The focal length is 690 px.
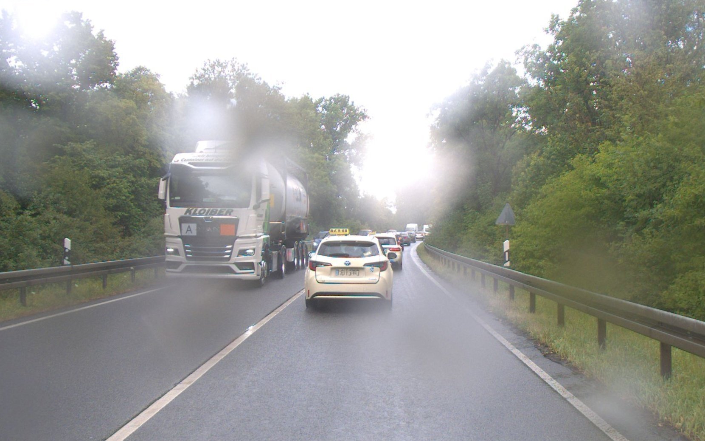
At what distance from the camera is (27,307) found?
44.4 ft

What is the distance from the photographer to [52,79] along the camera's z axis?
2734 centimetres

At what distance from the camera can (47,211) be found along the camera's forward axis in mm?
19828

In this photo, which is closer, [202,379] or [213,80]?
[202,379]

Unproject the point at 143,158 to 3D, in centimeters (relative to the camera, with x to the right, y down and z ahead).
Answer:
(-936, -263, 3102)

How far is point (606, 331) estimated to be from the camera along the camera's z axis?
30.8 ft

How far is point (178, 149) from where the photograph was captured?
120ft

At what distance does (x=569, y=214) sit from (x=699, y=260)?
22.4ft

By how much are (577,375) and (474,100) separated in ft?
122

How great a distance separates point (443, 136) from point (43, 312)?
34.3 metres

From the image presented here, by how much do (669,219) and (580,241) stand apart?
3505 mm

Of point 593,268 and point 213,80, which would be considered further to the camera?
point 213,80

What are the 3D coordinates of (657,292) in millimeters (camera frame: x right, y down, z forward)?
(5798, 1302, 12832)

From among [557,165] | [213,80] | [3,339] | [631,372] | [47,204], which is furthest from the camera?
[213,80]

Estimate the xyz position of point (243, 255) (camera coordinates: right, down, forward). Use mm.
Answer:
(-2949, 907, 18740)

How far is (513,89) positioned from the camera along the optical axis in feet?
137

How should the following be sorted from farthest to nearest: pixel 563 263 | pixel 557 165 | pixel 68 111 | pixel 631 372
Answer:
pixel 68 111 → pixel 557 165 → pixel 563 263 → pixel 631 372

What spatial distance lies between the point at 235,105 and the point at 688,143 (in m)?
43.8

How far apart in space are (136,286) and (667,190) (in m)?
13.4

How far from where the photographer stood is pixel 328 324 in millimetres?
11827

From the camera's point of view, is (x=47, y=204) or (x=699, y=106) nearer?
(x=699, y=106)

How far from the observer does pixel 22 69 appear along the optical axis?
28295mm

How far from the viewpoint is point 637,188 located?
52.6ft
